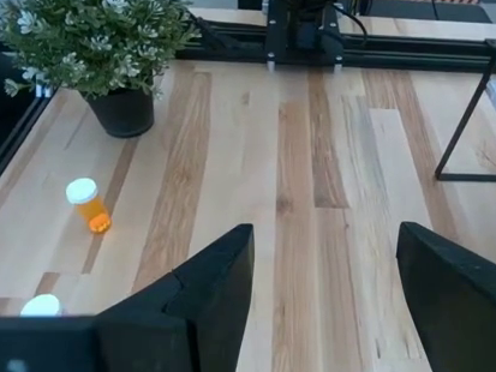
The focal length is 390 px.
In which vertical direction within the image would the gripper move toward the potted plant?
A: up
B: down

A

Would moving the gripper to the right take it toward the orange bottle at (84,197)?
A: Yes
B: No

B

In the photo, does the potted plant need to be moved right or left to come in line with the stationary gripper?
A: right
B: left

A

Vertically in the frame, which direction is the potted plant from the orange bottle: down or up?
A: down
B: up

B

If the gripper were moved 5 in forward, would its fingertips stop short of the orange bottle?
A: No
B: Yes

B

